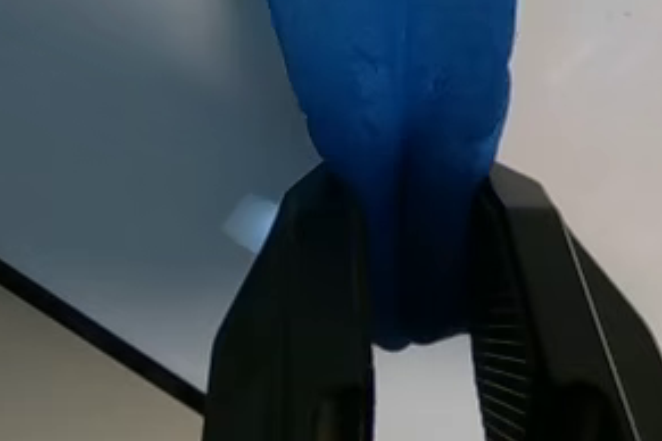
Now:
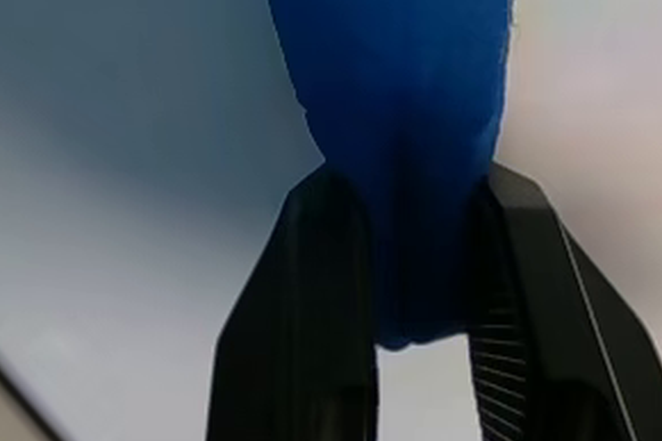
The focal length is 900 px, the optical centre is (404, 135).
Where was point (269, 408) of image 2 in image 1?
on the gripper
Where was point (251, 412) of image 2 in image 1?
on the gripper
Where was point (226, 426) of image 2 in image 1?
on the gripper
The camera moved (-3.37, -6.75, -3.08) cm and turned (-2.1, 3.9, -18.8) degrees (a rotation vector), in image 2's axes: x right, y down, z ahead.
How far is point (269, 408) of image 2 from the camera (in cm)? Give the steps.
Same point in image 1: it moves with the camera, so can't triangulate
Estimated depth ≈ 8.2 cm
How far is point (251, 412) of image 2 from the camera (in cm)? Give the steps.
Same point in image 1: it moves with the camera, so can't triangulate
Estimated depth ≈ 8.2 cm
